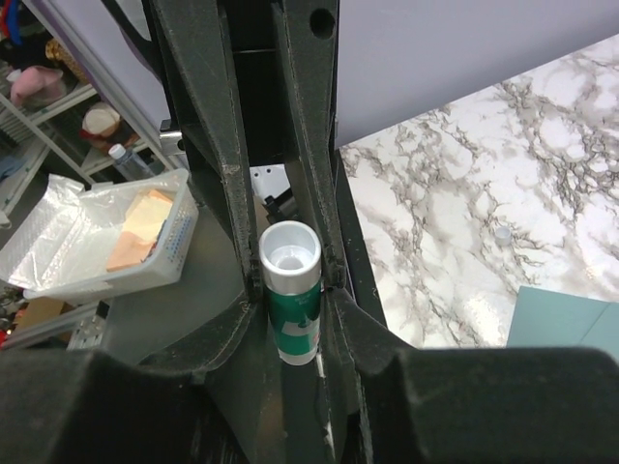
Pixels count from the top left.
nearest pick (the spot at (430, 110), the spot at (18, 130)) = spot at (430, 110)
the spot at (273, 421) camera distance (cm) = 49.9
measured distance the spot at (193, 333) to the spot at (78, 123) (cm) = 275.4
measured distance the spot at (18, 130) to the spot at (392, 317) (cm) = 292.2
depth of the spot at (392, 317) (cm) = 52.6
the spot at (78, 123) range from camera (cm) = 233.8
the spot at (105, 46) distance from viewpoint (cm) = 63.7
